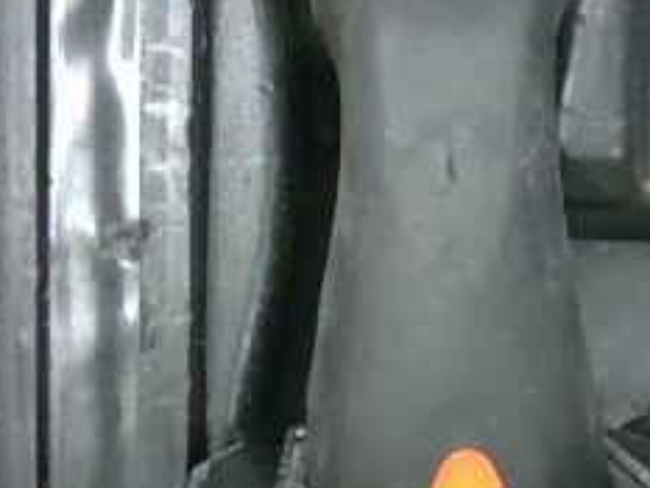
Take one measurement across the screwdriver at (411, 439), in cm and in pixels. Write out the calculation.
True span ≈ 2.4 cm
Edge pixels: (304, 444), (602, 432)
Span in pixels = √((602 − 304)² + (444 − 432)²) = 298 px
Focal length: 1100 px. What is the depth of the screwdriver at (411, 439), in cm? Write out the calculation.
Distance = focal length × true span / span in pixels = 1100 × 2.4 / 298 = 8.9 cm
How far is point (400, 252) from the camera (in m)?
0.087
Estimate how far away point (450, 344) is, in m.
0.085
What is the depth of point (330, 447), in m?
0.088
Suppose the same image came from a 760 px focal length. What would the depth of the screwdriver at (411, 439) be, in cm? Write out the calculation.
Distance = focal length × true span / span in pixels = 760 × 2.4 / 298 = 6.1 cm
